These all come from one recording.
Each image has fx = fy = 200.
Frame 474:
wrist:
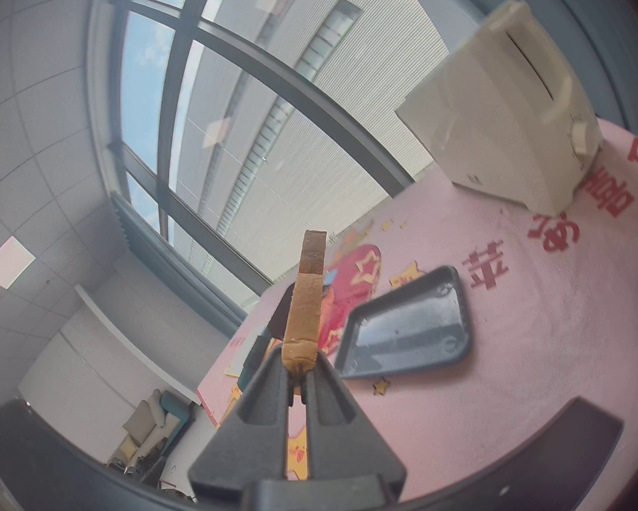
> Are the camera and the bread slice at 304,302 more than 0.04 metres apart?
yes
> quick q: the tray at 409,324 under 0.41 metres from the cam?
yes
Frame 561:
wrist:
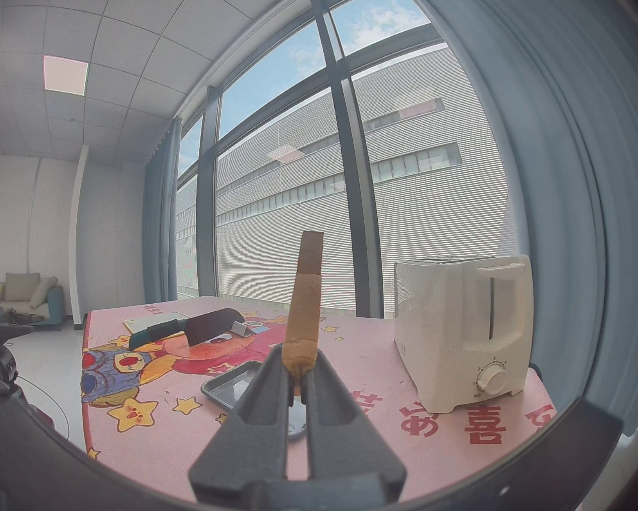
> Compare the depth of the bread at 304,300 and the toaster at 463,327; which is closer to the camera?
the bread
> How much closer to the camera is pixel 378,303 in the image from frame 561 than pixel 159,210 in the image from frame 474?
0.84 metres
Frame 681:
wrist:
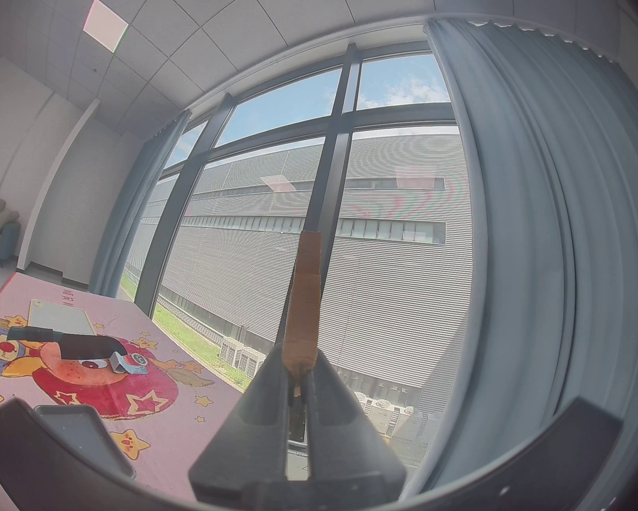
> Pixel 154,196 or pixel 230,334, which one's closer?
pixel 230,334
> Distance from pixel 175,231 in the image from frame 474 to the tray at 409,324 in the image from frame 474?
2.54 metres
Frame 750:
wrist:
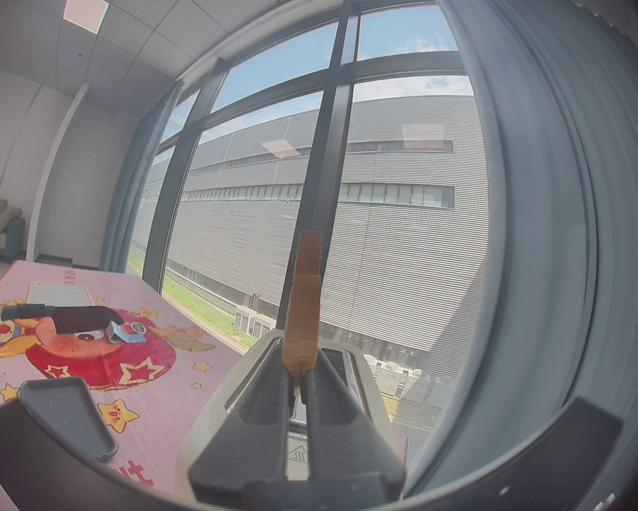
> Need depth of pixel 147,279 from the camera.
1.35 metres
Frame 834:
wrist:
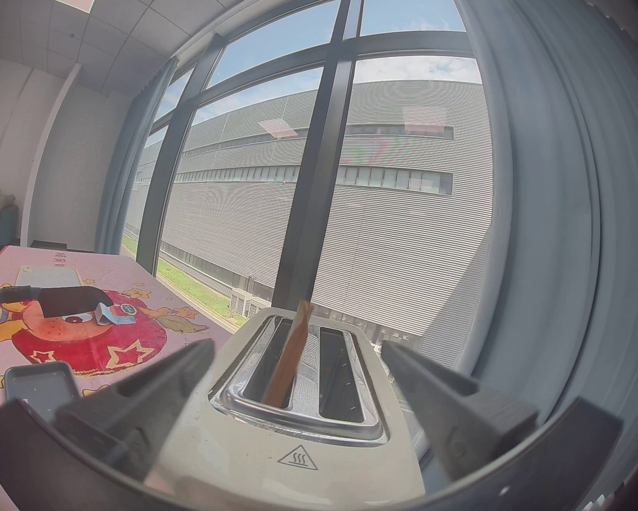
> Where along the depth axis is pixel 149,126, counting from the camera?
1.44 metres
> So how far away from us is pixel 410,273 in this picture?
0.65 metres
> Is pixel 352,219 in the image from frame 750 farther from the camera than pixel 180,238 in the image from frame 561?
no
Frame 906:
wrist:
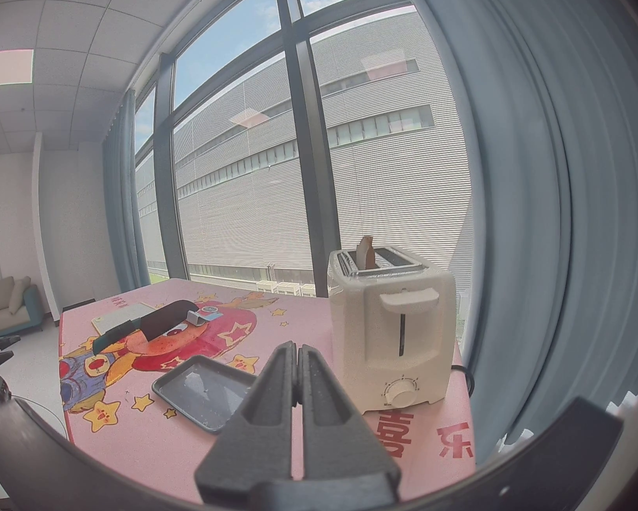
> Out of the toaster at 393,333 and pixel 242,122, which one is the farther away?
pixel 242,122
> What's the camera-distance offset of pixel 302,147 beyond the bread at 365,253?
0.51 metres
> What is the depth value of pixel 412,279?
0.18 metres
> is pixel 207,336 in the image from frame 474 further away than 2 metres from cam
yes
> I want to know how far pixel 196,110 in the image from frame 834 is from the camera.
1.29 metres
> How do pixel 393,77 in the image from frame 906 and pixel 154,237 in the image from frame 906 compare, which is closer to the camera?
pixel 393,77 in the image from frame 906
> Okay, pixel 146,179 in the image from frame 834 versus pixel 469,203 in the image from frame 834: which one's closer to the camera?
pixel 469,203 in the image from frame 834
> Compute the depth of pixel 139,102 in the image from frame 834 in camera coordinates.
1.60 metres
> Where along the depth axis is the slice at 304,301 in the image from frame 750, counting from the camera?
0.09 metres
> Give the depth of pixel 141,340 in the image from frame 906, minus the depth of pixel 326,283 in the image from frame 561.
-0.70 metres
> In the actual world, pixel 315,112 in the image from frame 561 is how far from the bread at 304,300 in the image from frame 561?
1.28 metres
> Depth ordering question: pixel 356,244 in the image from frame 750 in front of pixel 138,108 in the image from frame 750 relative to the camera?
yes
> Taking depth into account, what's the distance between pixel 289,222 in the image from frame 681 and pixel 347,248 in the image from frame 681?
0.33 metres
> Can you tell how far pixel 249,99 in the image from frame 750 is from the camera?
1.07 metres
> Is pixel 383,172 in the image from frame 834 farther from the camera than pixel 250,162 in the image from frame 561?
no
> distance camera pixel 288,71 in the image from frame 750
1.04 metres
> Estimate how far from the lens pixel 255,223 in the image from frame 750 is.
0.98 metres
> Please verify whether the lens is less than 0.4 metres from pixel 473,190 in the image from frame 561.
no
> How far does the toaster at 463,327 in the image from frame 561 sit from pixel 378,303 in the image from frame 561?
0.74 metres
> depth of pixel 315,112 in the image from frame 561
1.03 metres
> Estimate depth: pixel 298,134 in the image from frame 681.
1.12 metres
